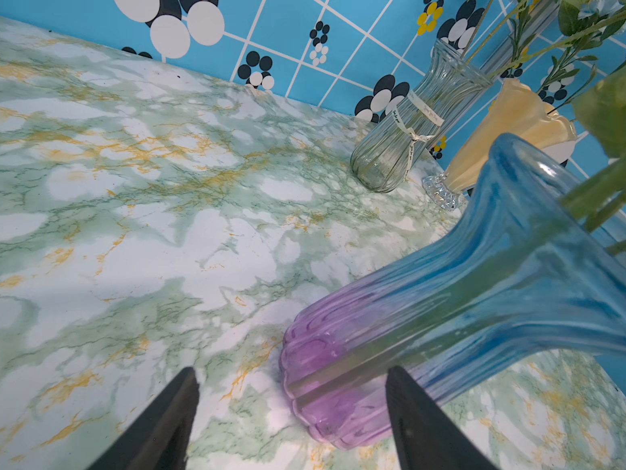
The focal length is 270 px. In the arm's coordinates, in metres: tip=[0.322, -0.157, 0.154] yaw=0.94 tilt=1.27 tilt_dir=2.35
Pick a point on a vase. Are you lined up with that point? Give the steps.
Vase: at (393, 145)
Spot straight below the gripper: (197, 441)
Gap right in the image ≈ 0.215 m
Gap up in the image ≈ 0.366 m
Image right, in the arm's axes = (cos(yaw), sin(yaw)) = (cos(0.94), sin(0.94)) = (0.590, 0.808)
Image up, in the arm's axes = (-sin(yaw), cos(yaw)) = (-0.808, 0.590)
Move = gap right · image right + gap up · image up = 0.215 · (0.590, 0.808) + 0.366 · (-0.808, 0.590) = (-0.169, 0.390) m
Goal = tip + move = (0.322, -0.157) + (-0.169, 0.390) = (0.153, 0.233) m
Distance to move = √((-0.169)² + 0.390²) = 0.425 m
Lined up (within 0.02 m)? 0.425 ≥ 0.02, so no
